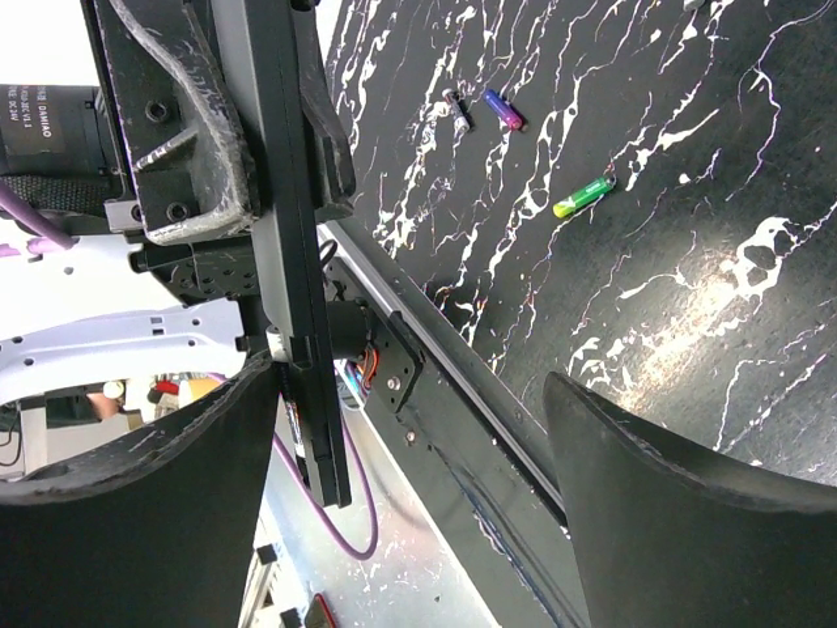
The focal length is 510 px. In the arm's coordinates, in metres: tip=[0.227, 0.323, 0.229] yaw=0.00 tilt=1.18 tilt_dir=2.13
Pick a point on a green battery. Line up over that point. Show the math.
Green battery: pixel (582, 198)
Going straight down, the gripper lands at: (417, 386)
Error right in the picture ≈ -0.081 m, ignoring height (the point only appears right of the landing spot because of the viewpoint)
Error up in the picture ≈ 0.105 m
Picture right, in the arm's axes = (cos(yaw), sin(yaw)) = (cos(0.00), sin(0.00)) = (1.000, 0.000)
Picture up, in the arm's axes = (-sin(yaw), cos(yaw)) = (0.000, 1.000)
Move = error right × picture right + error up × picture up = -0.081 × (1.000, 0.000) + 0.105 × (0.000, 1.000) = (-0.081, 0.105) m
New position = tip + move = (0.227, 0.323) + (-0.081, 0.105) = (0.146, 0.428) m
Length of the move = √((-0.081)² + 0.105²) = 0.133 m
Lined up before the move (within 0.02 m)? 0.133 ≥ 0.02, so no
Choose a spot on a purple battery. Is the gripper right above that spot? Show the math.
Purple battery: pixel (501, 107)
Going straight down, the gripper lands at: (417, 386)
Error right in the picture ≈ -0.147 m, ignoring height (the point only appears right of the landing spot because of the viewpoint)
Error up in the picture ≈ 0.188 m
Picture right, in the arm's axes = (cos(yaw), sin(yaw)) = (cos(0.00), sin(0.00)) = (1.000, 0.000)
Picture up, in the arm's axes = (-sin(yaw), cos(yaw)) = (0.000, 1.000)
Move = error right × picture right + error up × picture up = -0.147 × (1.000, 0.000) + 0.188 × (0.000, 1.000) = (-0.147, 0.188) m
New position = tip + move = (0.227, 0.323) + (-0.147, 0.188) = (0.080, 0.511) m
Length of the move = √((-0.147)² + 0.188²) = 0.239 m
Lined up (within 0.02 m)? 0.239 ≥ 0.02, so no
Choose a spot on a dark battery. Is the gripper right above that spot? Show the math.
Dark battery: pixel (457, 113)
Going straight down, the gripper lands at: (417, 386)
Error right in the picture ≈ -0.198 m, ignoring height (the point only appears right of the landing spot because of the viewpoint)
Error up in the picture ≈ 0.202 m
Picture right, in the arm's axes = (cos(yaw), sin(yaw)) = (cos(0.00), sin(0.00)) = (1.000, 0.000)
Picture up, in the arm's axes = (-sin(yaw), cos(yaw)) = (0.000, 1.000)
Move = error right × picture right + error up × picture up = -0.198 × (1.000, 0.000) + 0.202 × (0.000, 1.000) = (-0.198, 0.202) m
New position = tip + move = (0.227, 0.323) + (-0.198, 0.202) = (0.029, 0.525) m
Length of the move = √((-0.198)² + 0.202²) = 0.283 m
Lined up (within 0.02 m)? 0.283 ≥ 0.02, so no
